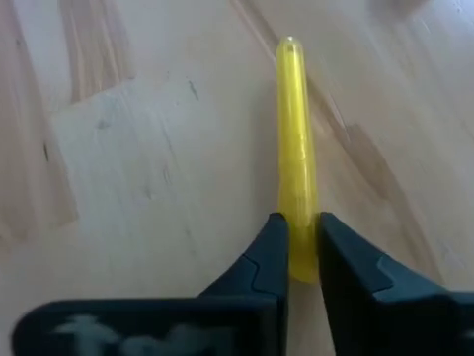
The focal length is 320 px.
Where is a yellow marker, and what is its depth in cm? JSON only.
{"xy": [297, 179], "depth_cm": 10.6}
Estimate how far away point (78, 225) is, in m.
0.113
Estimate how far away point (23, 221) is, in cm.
11.5
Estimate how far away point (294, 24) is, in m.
0.132
